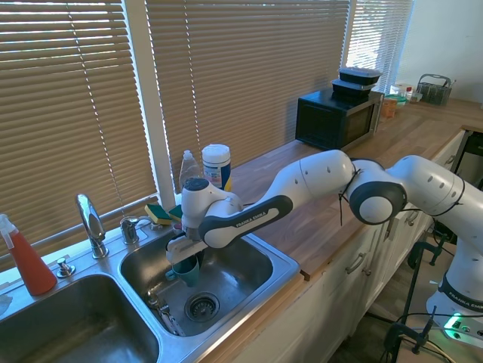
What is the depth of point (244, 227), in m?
0.759
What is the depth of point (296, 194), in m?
0.738
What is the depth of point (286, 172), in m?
0.756
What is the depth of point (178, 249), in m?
0.903
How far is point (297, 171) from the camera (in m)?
0.737
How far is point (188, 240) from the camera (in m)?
0.913
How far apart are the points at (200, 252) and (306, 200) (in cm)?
41.9
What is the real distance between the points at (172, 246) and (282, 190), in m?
0.377
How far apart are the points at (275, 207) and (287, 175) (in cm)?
8.4
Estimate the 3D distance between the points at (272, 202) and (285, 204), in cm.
3.3
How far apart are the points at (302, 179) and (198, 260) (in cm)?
48.2
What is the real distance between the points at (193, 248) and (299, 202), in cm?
38.6
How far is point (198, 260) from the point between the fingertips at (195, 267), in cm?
4.2
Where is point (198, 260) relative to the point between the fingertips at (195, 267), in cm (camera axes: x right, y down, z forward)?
1.2, -3.1, -2.9
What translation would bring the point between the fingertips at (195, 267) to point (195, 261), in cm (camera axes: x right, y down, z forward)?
0.5, -3.0, -3.5
